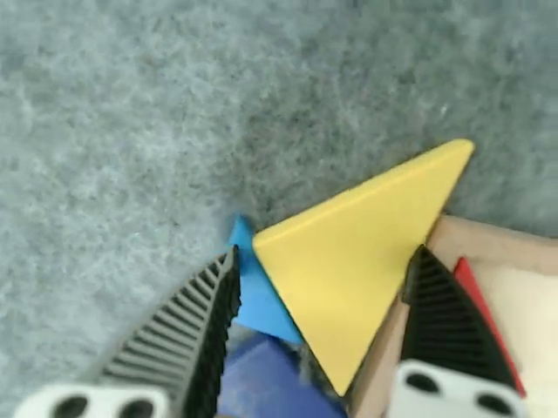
Prompt: What is the distance between the camera and the light blue triangle located at (257, 300), in cm? Round it. Format: JSON
Response: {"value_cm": 13}

Prompt: In this picture, how far from the camera is the large yellow triangle located at (358, 261), in cm? Round it. Format: JSON
Response: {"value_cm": 13}

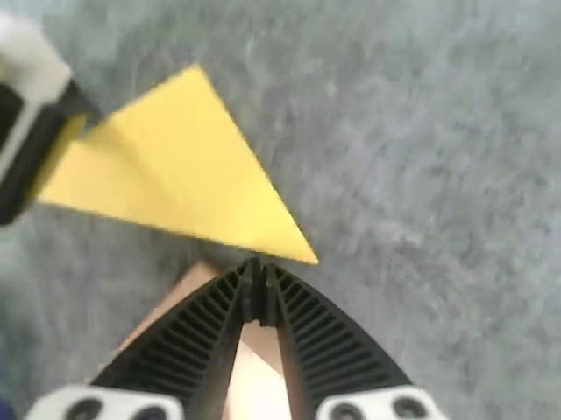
Prompt: What is the distance between the camera and the surface at (87, 327), in cm? Round it. Format: JSON
Response: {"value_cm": 14}

Prompt: In this picture, how far from the camera is the yellow triangle located at (174, 174), in cm? Round it. Format: JSON
Response: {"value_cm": 14}

